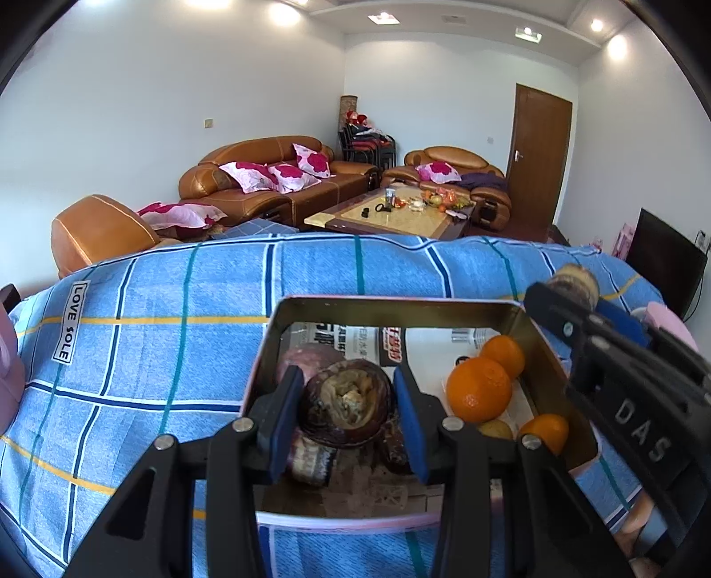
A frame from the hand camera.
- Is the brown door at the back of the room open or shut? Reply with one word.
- Shut
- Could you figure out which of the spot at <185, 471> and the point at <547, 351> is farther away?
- The point at <547, 351>.
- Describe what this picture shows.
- A black gripper holds a dark, round, dried-looking item over an open box containing oranges and other items on a blue checked tablecloth, with brown leather sofas and a coffee table in the living room behind.
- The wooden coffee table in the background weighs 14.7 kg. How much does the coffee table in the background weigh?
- The coffee table weighs 14.7 kg.
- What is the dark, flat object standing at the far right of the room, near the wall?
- It is a black flat-screen television or monitor.
